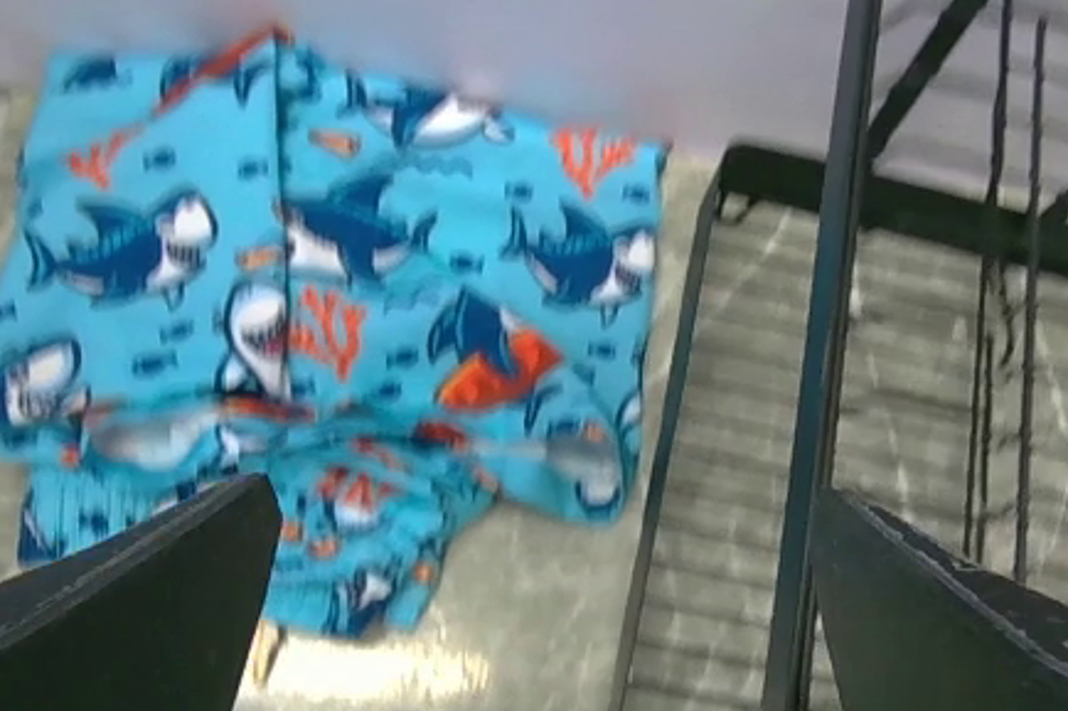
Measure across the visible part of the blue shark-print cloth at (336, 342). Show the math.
True size ≈ 29.1 cm
Opposite edges: (7, 265), (639, 414)
Size in the image = √((639 − 7)² + (414 − 265)²) = 649 px
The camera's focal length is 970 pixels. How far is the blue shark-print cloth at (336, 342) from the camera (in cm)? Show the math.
Distance from the camera = focal length × true size / size in the image = 970 × 29.1 / 649 = 43.5 cm
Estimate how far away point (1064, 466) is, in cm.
49.4
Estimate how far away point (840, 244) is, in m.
0.235
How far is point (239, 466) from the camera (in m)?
0.399
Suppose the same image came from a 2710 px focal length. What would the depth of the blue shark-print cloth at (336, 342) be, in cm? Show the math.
Distance from the camera = focal length × true size / size in the image = 2710 × 29.1 / 649 = 121.5 cm
